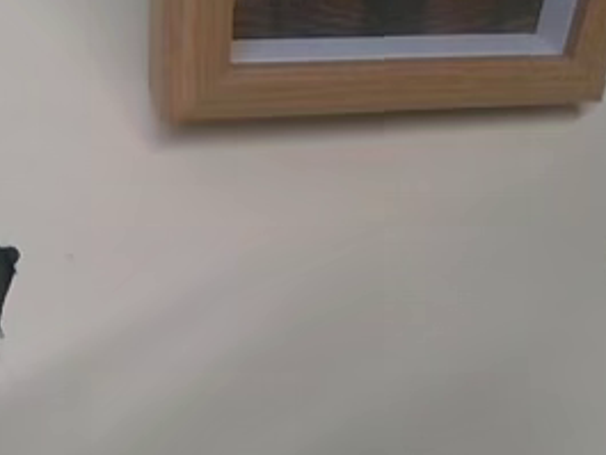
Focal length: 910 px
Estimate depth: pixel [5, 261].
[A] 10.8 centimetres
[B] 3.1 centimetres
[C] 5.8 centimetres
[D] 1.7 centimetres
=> [A] 10.8 centimetres
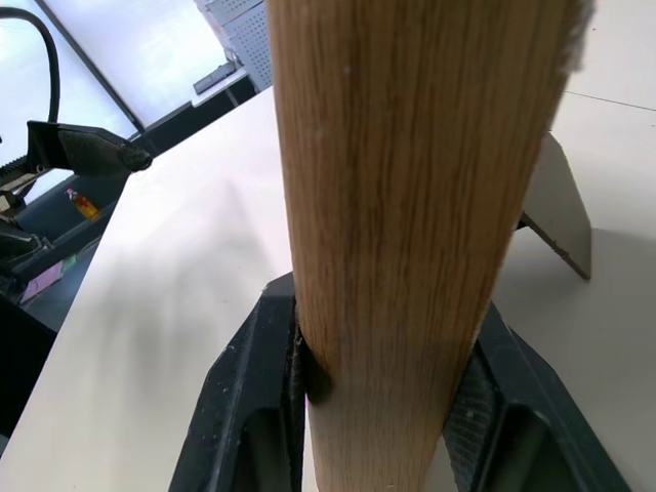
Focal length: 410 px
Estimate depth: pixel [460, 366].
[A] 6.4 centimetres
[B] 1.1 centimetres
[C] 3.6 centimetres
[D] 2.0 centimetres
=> [A] 6.4 centimetres
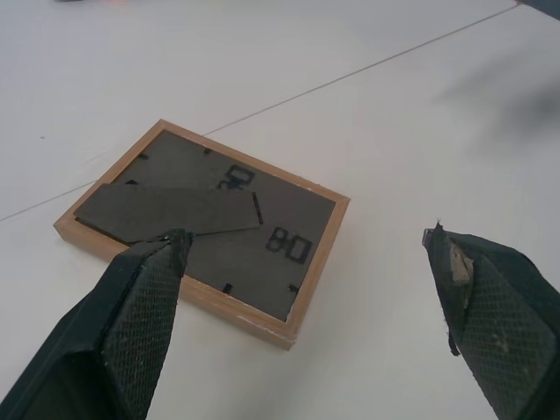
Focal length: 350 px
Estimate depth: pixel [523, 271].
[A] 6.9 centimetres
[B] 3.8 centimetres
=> [A] 6.9 centimetres
